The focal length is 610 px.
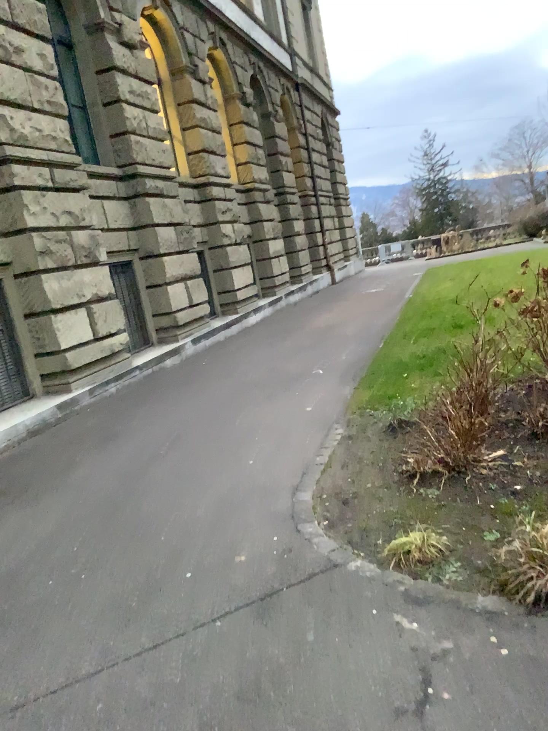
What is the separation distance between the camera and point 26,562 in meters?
3.56

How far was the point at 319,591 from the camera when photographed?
274 cm

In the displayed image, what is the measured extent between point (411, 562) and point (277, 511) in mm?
1072

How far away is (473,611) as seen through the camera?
2.41 m

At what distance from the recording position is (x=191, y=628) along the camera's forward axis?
2.63m

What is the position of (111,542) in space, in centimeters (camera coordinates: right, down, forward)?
(-97, 111, 365)

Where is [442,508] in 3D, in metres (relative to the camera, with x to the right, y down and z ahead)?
(0.92, 0.82, 3.31)

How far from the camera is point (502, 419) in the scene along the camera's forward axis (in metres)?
3.88

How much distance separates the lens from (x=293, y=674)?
223cm

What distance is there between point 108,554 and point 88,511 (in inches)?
30.4

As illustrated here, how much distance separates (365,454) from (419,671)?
7.58 ft

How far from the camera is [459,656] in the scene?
217cm

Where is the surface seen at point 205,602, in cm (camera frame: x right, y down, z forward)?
(-31, 113, 281)

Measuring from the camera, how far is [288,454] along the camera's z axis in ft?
15.6

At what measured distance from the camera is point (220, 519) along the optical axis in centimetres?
372

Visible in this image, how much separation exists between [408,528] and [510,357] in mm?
1703

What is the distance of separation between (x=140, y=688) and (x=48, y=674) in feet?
1.46
